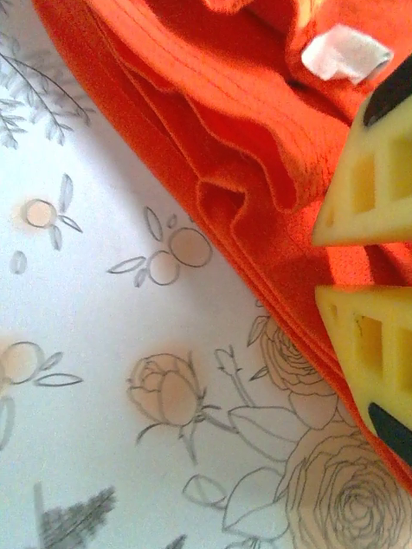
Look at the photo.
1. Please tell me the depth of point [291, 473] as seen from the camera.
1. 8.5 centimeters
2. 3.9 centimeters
1. 8.5 centimeters
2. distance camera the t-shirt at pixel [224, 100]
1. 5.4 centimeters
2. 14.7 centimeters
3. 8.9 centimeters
3. 8.9 centimeters
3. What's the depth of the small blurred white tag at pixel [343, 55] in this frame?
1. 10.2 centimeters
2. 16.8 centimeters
1. 10.2 centimeters
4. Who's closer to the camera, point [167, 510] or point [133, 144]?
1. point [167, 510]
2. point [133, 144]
1. point [167, 510]
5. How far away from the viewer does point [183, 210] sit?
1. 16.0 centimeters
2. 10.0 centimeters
2. 10.0 centimeters
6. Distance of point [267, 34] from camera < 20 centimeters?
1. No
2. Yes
2. Yes
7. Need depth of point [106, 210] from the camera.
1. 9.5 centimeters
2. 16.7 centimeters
1. 9.5 centimeters
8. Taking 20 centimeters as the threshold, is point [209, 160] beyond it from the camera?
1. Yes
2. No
2. No
